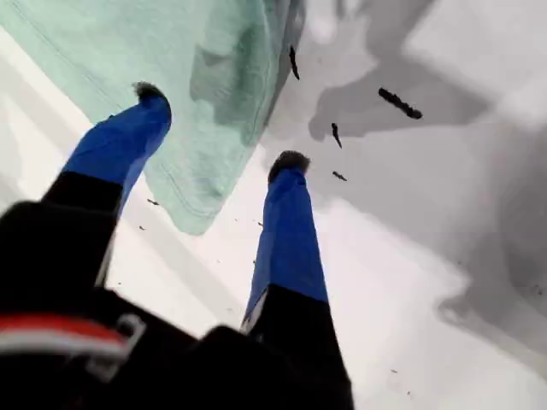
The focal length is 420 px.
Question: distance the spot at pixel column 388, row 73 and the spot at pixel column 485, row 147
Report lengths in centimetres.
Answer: 3.6 centimetres.

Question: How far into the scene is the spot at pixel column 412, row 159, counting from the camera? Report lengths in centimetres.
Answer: 13.9 centimetres.

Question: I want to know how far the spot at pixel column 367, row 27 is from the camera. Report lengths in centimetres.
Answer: 12.2 centimetres.

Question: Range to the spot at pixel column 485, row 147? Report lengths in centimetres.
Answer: 12.4 centimetres.

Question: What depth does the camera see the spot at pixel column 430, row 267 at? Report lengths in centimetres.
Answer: 15.8 centimetres.

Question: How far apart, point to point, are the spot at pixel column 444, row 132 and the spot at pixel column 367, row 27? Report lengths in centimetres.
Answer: 3.9 centimetres.

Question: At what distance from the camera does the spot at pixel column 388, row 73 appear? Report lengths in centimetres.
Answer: 12.7 centimetres.

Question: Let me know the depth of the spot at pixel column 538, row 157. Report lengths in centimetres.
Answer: 11.8 centimetres.

